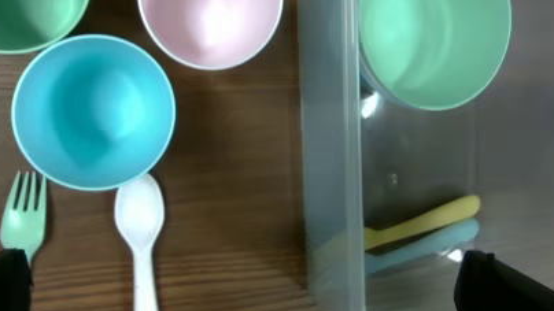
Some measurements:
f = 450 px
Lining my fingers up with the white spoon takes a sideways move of 7.2 cm left.
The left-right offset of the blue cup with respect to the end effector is 9.8 cm left.
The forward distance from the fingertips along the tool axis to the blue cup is 19.4 cm.
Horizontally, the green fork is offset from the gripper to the left.
